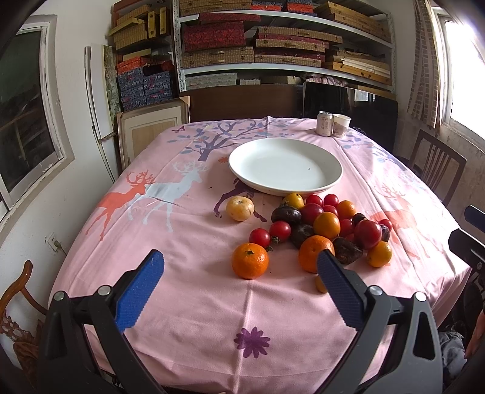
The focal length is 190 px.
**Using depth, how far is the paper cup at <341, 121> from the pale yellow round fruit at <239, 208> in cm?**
57.3 cm

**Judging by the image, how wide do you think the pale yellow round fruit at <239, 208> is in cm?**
4.4 cm

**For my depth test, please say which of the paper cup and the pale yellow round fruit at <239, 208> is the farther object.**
the paper cup

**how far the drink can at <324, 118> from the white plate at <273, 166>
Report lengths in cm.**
36.5 cm

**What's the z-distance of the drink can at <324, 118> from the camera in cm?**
60.1 cm

